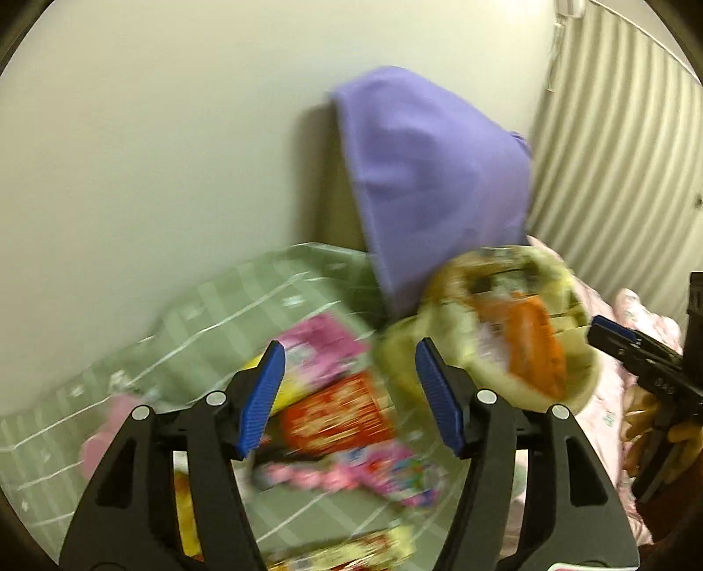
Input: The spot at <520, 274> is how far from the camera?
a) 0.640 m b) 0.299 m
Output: b
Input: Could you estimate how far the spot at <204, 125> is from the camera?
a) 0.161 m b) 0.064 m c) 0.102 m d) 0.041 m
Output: a
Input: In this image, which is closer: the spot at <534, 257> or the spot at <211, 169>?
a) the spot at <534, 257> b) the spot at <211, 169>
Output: b
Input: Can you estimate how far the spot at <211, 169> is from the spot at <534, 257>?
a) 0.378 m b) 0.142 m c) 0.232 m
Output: a
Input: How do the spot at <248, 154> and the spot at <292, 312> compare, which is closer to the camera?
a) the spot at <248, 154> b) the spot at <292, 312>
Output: a
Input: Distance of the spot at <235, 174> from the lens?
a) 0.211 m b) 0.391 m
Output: a
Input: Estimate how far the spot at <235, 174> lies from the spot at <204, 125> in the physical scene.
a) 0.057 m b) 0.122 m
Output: a
